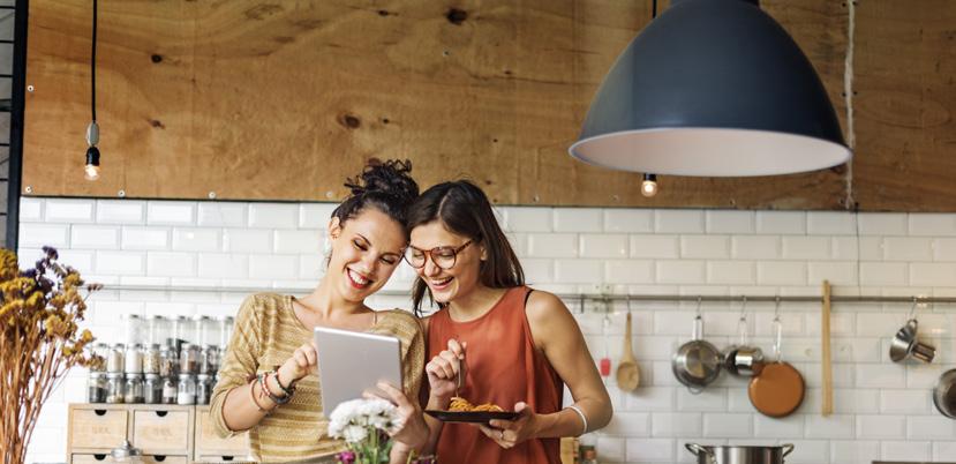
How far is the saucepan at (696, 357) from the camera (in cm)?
554.7
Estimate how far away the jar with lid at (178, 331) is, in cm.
553.1
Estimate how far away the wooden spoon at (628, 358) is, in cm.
556.6
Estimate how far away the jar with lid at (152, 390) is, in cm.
513.3
